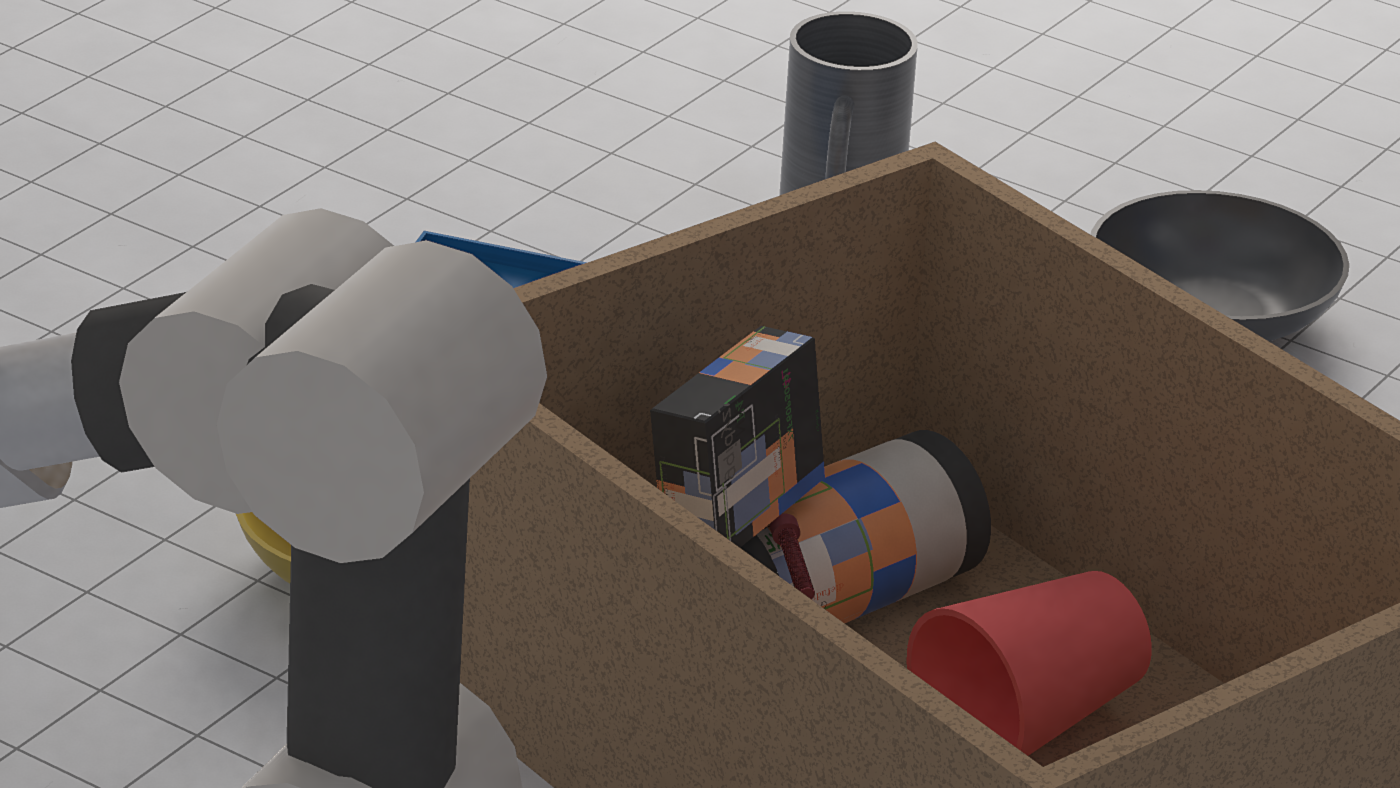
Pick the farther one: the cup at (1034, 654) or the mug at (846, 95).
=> That would be the mug.
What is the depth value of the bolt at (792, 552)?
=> 1.91 metres, roughly.
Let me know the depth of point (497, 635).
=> Estimated at 1.88 metres.
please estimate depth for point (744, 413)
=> It's roughly 1.89 metres from the lens.
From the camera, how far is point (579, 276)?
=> 1.92 metres, roughly.
